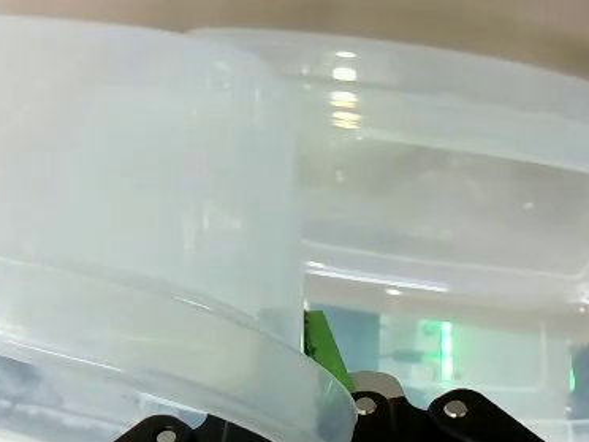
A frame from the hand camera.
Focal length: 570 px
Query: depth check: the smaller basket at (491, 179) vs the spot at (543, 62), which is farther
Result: smaller basket at (491, 179)
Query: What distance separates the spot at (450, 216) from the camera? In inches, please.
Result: 13
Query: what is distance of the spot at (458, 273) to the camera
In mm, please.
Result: 358
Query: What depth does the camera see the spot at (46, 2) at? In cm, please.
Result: 25
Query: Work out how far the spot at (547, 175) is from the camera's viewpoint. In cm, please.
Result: 30
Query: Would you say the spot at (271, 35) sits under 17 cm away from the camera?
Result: no
